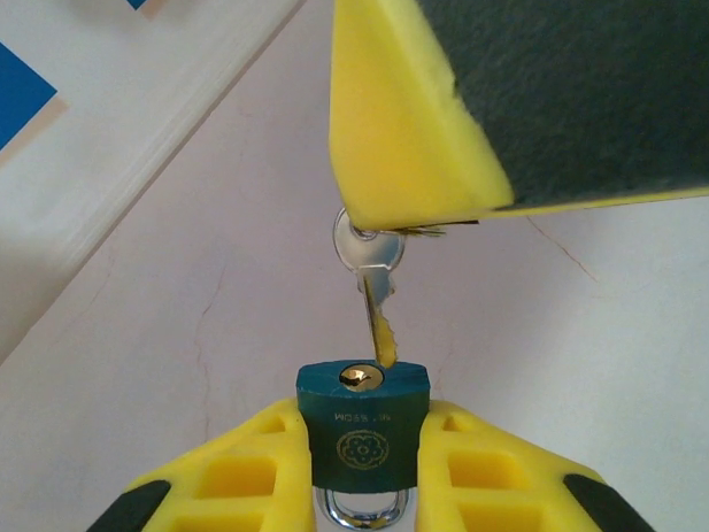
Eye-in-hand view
Looking at the green padlock seen at [362, 429] and the spot at pixel [220, 220], what sits nearer the lens is the green padlock seen at [362, 429].
The Euclidean distance from the silver key seen at [367, 254] to the green padlock seen at [362, 429] measures 3cm.
The camera is separated from the silver key seen at [367, 254] by 8cm.
The spot at pixel [183, 360] has a depth from the camera of 36cm.
